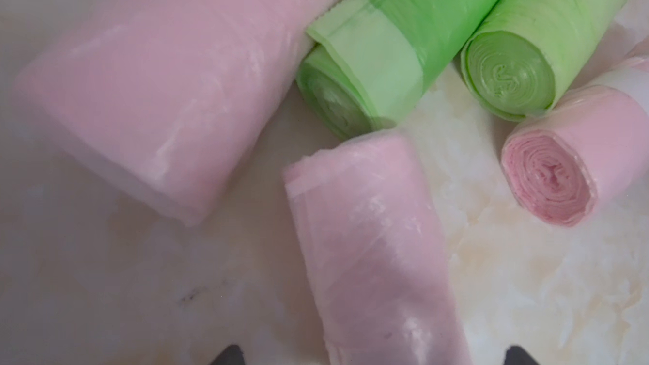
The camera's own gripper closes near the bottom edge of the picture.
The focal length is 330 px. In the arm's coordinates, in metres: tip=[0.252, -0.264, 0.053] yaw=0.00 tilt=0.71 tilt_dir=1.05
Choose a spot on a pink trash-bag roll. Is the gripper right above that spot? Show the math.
Pink trash-bag roll: pixel (155, 91)
Where the gripper would land: (372, 361)
Gap right in the image: about -0.059 m
Gap up in the image: about 0.069 m
Image right, in the arm's axes = (cos(yaw), sin(yaw)) = (cos(0.00), sin(0.00)) = (1.000, 0.000)
Image up, in the arm's axes = (-sin(yaw), cos(yaw)) = (0.000, 1.000)
Move = gap right * image right + gap up * image up = -0.059 * (1.000, 0.000) + 0.069 * (0.000, 1.000) = (-0.059, 0.069) m
Target = tip + move = (0.252, -0.264) + (-0.059, 0.069) = (0.193, -0.195) m
Distance to move = sqrt((-0.059)^2 + 0.069^2) = 0.091 m
Lined up (within 0.02 m)? 0.091 >= 0.02, so no
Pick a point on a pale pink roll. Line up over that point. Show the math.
Pale pink roll: pixel (575, 156)
Where the gripper would land: (372, 361)
Gap right in the image: about 0.091 m
Gap up in the image: about 0.063 m
Image right, in the arm's axes = (cos(yaw), sin(yaw)) = (cos(0.00), sin(0.00)) = (1.000, 0.000)
Image up, in the arm's axes = (-sin(yaw), cos(yaw)) = (0.000, 1.000)
Move = gap right * image right + gap up * image up = 0.091 * (1.000, 0.000) + 0.063 * (0.000, 1.000) = (0.091, 0.063) m
Target = tip + move = (0.252, -0.264) + (0.091, 0.063) = (0.343, -0.201) m
Distance to move = sqrt(0.091^2 + 0.063^2) = 0.111 m
Already lined up (within 0.02 m)? 0.111 >= 0.02, so no
